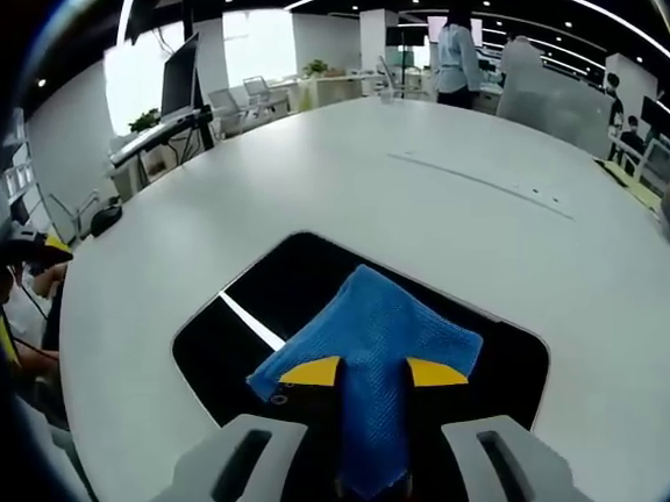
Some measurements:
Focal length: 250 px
pixel (557, 169) distance to camera (inches) ... 12.8
lens-to-pixel (207, 432) distance (inches) ... 4.3
foreground pick, pixel (379, 191) vs pixel (551, 266) ... pixel (551, 266)
pixel (463, 284)-to-pixel (236, 128) depth gap (inches) ... 95.7
pixel (437, 307) depth (inches) ... 6.1
estimated 3D distance, pixel (236, 128) to pixel (463, 284) (inches) ... 125.1
distance between pixel (379, 191) and pixel (207, 432) (inches) ... 11.5
